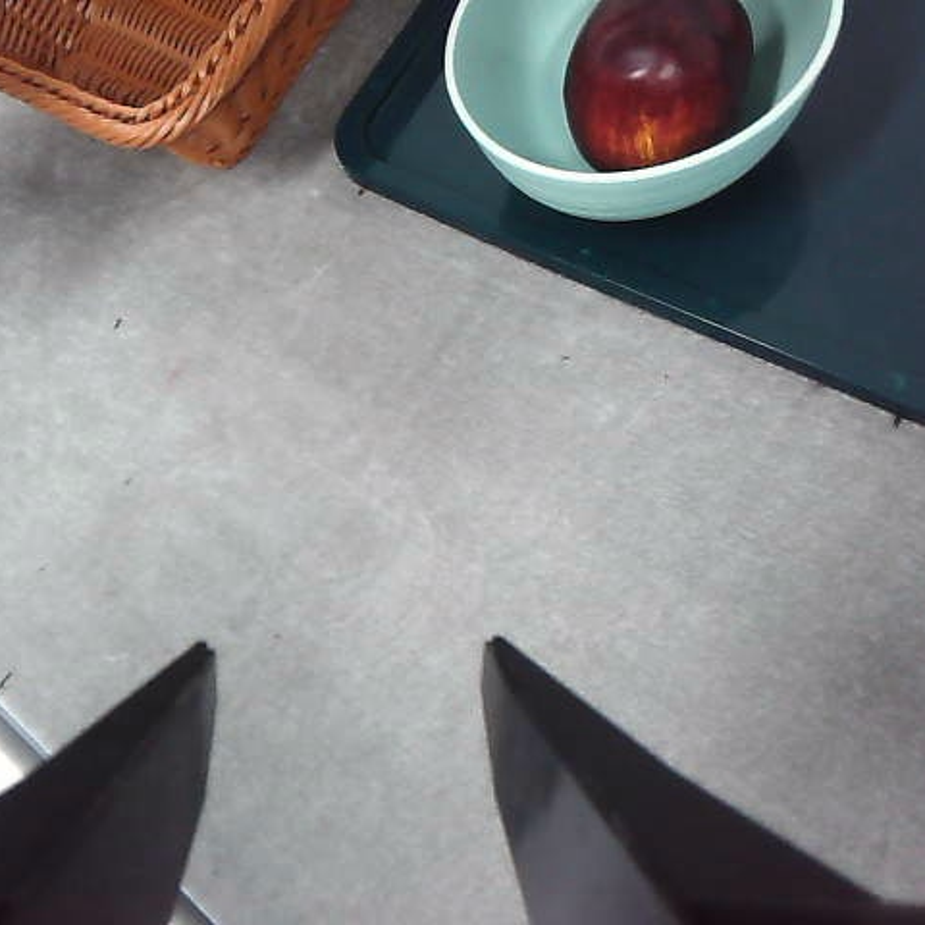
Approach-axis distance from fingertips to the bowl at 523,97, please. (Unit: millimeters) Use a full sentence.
Ignoring sideways offset, the bowl at 523,97 is ahead of the fingertips along the approach axis by 248 mm.
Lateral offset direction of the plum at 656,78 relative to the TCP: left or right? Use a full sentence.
Relative to the gripper, the plum at 656,78 is on the right.
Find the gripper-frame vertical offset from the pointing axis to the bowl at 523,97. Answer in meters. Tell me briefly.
Shift 0.081 m up.
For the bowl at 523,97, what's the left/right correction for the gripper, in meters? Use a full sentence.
With respect to the gripper tips, the lateral displacement of the bowl at 523,97 is 0.066 m right.
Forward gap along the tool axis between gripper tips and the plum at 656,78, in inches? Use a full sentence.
In the gripper's forward direction, the gap from the tips to the plum at 656,78 measures 7.6 in.
